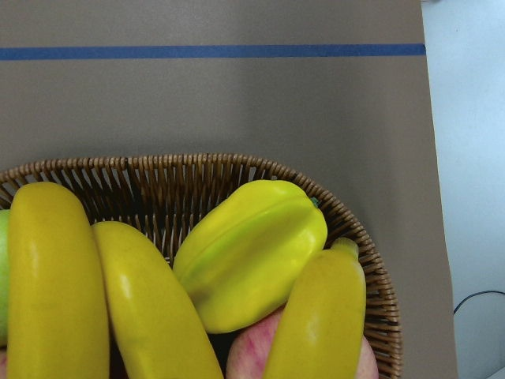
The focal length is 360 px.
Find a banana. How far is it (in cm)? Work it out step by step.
Location: (162, 339)
Edge pixels: (110, 318), (185, 291)
Size in the image = sqrt((185 - 110)^2 + (318 - 291)^2) = 80 px
Real size: about 3.6 cm
Depth = focal length * real size / size in the image = 360 * 3.6 / 80 = 16.2 cm
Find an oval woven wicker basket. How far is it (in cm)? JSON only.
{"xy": [160, 193], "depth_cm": 24.4}
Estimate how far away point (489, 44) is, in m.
1.184
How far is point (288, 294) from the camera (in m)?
0.189
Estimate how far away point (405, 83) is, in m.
0.289
